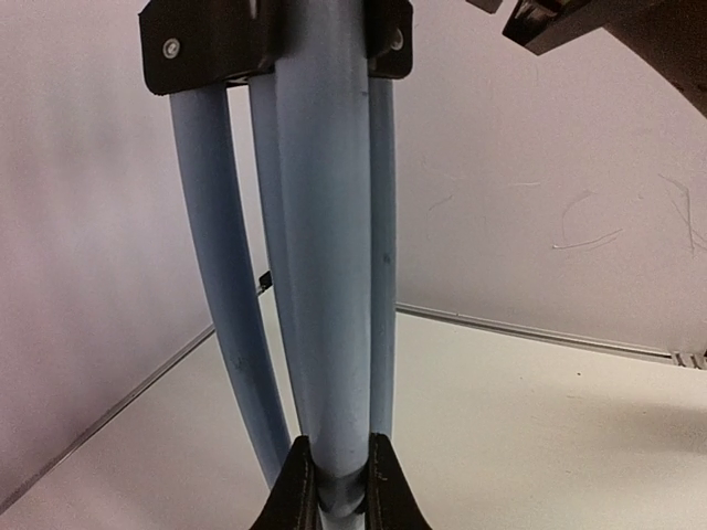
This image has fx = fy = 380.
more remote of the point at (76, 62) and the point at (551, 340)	The point at (551, 340).
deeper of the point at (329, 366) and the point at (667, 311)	The point at (667, 311).
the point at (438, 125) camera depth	436 millimeters.
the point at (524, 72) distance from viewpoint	364 millimeters.
